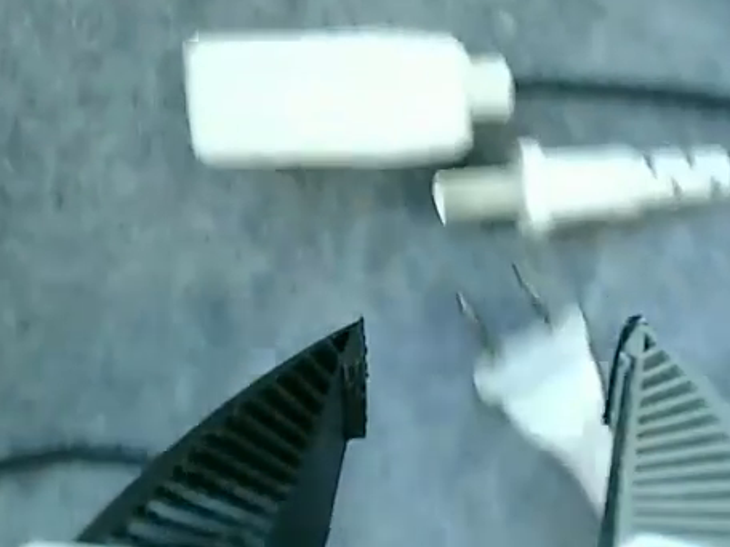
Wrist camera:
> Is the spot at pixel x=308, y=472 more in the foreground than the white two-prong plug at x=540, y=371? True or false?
True.
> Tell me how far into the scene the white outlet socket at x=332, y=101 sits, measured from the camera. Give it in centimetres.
11.8 centimetres.
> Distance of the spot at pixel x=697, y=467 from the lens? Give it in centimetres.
9.0 centimetres.
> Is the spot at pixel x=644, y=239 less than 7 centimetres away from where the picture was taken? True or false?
False.
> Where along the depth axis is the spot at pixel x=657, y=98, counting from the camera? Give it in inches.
5.2 inches.
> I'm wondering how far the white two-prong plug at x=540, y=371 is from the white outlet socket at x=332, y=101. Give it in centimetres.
6.3 centimetres.
